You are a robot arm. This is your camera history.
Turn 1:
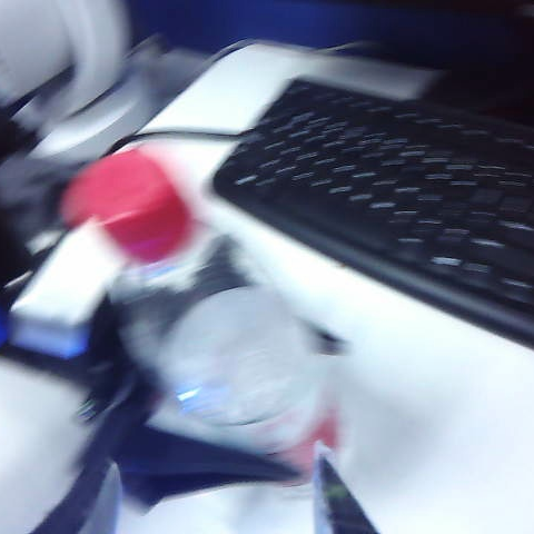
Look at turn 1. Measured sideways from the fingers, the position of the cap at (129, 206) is 1 inch to the left.
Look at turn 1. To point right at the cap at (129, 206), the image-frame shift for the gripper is up.
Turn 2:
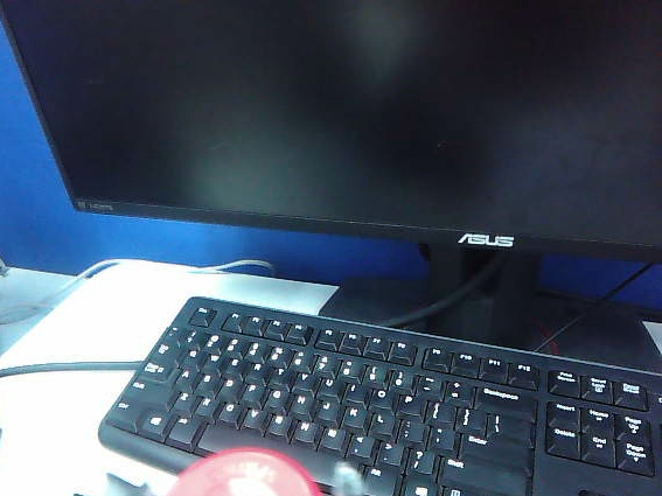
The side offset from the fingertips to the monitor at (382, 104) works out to 2 inches to the right.
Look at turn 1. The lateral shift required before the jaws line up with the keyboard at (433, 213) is 5 inches to the right.
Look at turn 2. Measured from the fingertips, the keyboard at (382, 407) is 11 inches away.
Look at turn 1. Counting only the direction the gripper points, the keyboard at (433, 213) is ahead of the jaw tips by 10 inches.
